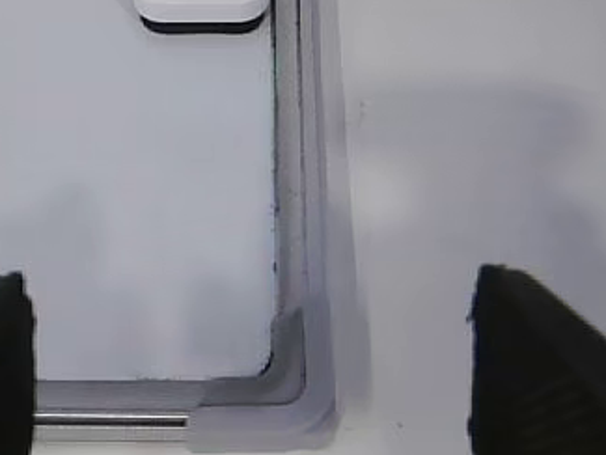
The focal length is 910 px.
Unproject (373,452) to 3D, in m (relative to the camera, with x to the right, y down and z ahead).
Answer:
(0.023, 0.074, 0.313)

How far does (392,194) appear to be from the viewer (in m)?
0.363

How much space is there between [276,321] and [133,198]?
76 millimetres

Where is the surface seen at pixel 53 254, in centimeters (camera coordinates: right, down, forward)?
(-9.2, 1.0, 33.7)

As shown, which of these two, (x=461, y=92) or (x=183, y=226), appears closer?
(x=183, y=226)

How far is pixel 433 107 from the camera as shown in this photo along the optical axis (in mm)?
387

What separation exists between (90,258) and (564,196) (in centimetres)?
18.5

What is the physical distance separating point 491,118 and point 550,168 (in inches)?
1.27

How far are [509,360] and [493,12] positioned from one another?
33.3 cm

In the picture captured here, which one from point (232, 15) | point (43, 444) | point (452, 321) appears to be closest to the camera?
point (43, 444)

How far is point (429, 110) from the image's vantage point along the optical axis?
385 millimetres

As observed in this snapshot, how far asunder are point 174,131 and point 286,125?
4.6 cm

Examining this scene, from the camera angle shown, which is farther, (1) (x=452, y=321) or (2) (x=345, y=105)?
(2) (x=345, y=105)

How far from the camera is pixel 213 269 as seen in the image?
0.336 metres

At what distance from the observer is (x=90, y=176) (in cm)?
35.5

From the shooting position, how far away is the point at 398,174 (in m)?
0.368

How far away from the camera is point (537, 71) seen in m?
0.398

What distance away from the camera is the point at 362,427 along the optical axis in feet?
1.040

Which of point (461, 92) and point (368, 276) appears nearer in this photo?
point (368, 276)

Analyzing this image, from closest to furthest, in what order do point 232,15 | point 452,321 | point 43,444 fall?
point 43,444, point 452,321, point 232,15

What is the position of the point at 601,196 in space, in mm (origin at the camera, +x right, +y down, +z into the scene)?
(117, -13, 367)

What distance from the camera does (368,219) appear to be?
35.7 centimetres

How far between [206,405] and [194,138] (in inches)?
4.46
